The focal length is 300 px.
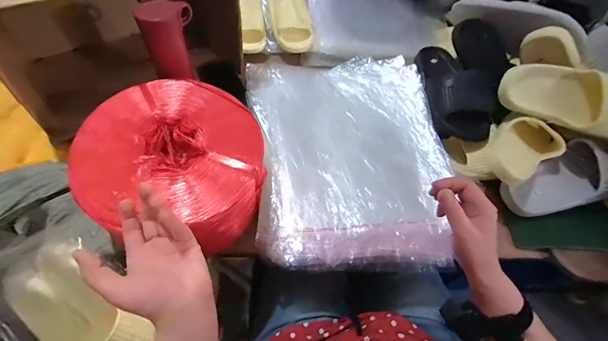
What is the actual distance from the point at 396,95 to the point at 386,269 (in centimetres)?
36.9

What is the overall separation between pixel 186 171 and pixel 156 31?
25.9cm

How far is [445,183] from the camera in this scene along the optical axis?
0.409 metres

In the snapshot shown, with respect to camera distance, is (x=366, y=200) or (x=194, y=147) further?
(x=366, y=200)

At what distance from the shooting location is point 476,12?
75.2cm

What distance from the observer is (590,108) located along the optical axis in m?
0.576

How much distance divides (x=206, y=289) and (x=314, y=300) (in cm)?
55.5

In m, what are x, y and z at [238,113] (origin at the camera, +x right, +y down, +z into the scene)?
(-0.108, -0.095, 0.492)

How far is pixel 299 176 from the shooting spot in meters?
0.522

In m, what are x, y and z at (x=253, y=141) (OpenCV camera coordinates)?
(-0.079, -0.046, 0.471)

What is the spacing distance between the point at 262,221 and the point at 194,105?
0.727 ft

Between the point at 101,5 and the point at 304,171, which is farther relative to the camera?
the point at 101,5

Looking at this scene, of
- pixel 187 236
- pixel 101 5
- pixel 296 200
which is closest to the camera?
pixel 187 236

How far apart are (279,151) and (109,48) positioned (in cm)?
59.4

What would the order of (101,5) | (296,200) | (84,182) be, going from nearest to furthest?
(84,182)
(296,200)
(101,5)

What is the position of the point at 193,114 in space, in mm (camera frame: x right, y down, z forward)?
(-178, -90, 480)

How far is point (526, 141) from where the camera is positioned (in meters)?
0.603

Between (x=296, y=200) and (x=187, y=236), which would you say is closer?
(x=187, y=236)

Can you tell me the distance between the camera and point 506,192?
22.94 inches

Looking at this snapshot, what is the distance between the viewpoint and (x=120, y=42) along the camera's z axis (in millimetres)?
788

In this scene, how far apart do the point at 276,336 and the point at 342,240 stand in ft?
0.709

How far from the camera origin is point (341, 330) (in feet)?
1.639

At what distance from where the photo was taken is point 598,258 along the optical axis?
0.546 meters
